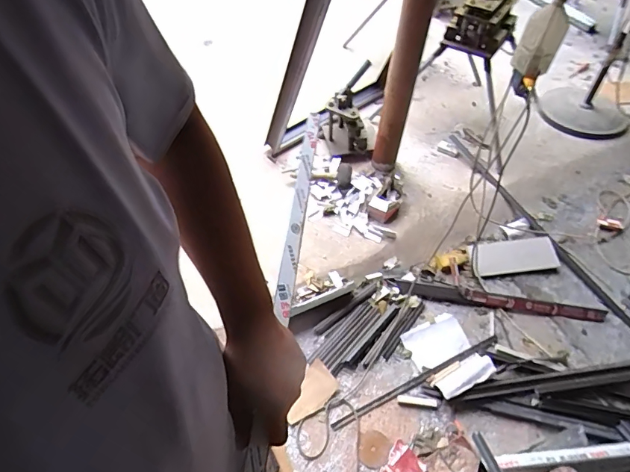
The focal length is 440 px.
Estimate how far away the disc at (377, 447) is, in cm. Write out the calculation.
Opposite edges: (375, 430), (375, 469)
Physical span ≈ 12.0 cm
Span in the image = 469 - 430 = 39 px
Distance from the camera = focal length * physical span / span in the image = 440 * 12.0 / 39 = 135.4 cm
